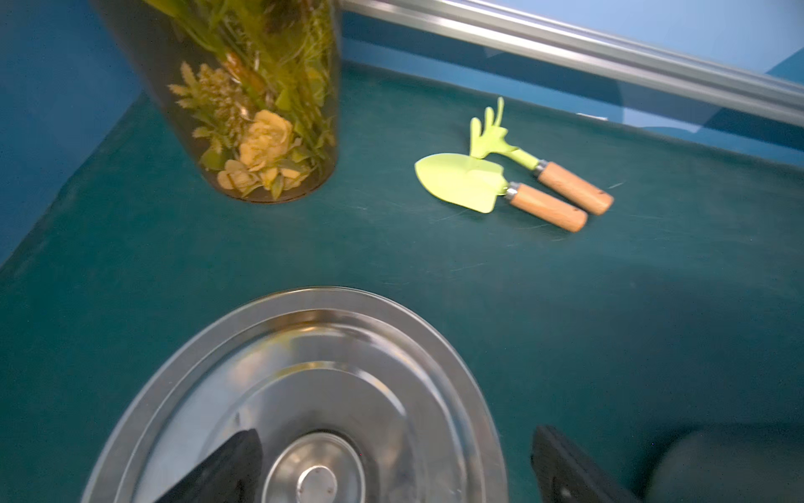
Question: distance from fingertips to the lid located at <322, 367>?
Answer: 121 mm.

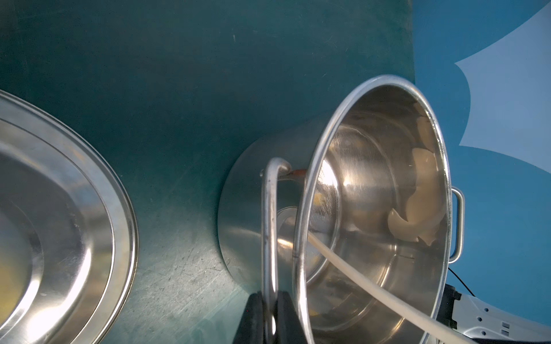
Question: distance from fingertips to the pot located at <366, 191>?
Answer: 265 mm.

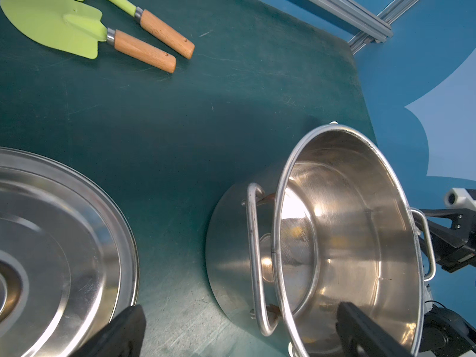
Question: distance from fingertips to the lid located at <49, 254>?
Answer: 214 mm.

